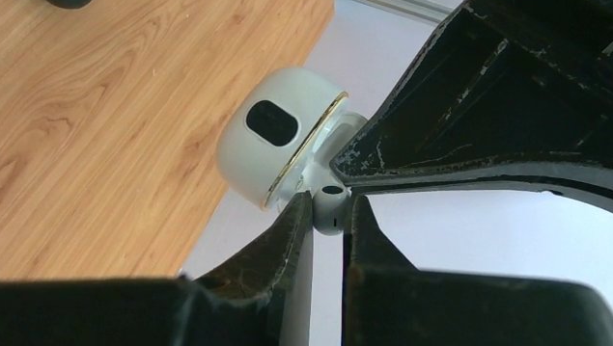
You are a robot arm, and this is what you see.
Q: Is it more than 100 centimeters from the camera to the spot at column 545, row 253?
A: no
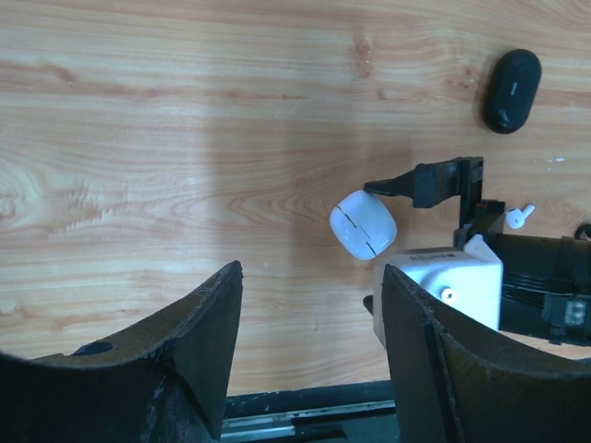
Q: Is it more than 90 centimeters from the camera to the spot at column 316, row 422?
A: no
